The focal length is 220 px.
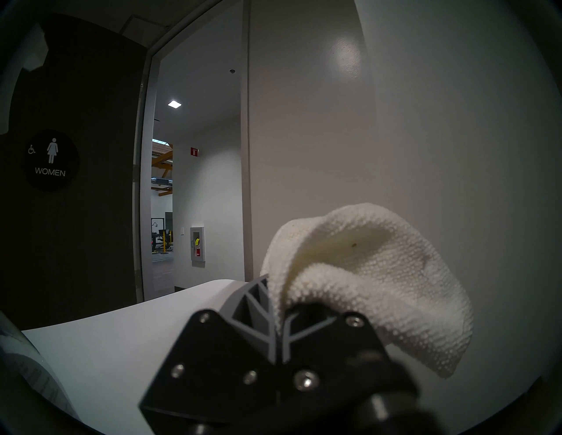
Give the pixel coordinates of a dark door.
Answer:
(52, 161)

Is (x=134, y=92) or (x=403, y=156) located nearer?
(x=403, y=156)

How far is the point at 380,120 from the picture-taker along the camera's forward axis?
25.6cm

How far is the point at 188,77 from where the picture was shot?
76.13 inches

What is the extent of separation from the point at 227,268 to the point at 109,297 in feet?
6.283

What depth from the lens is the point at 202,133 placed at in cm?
316.6

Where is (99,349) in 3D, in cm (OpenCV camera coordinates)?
(-25.3, 18.3, 23.8)

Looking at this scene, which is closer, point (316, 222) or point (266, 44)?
point (316, 222)

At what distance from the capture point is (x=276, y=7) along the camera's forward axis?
2.202 feet

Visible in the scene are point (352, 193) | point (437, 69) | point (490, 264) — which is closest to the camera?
point (490, 264)

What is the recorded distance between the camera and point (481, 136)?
0.194 meters

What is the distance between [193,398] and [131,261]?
56.74 inches

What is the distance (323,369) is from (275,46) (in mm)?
887

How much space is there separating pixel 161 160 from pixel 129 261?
3.400m

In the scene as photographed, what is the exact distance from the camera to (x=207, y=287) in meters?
0.558

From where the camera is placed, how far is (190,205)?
3347 millimetres

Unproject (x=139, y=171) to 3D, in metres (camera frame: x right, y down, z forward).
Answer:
(-0.879, -0.296, 1.242)

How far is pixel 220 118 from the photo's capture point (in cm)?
284.7
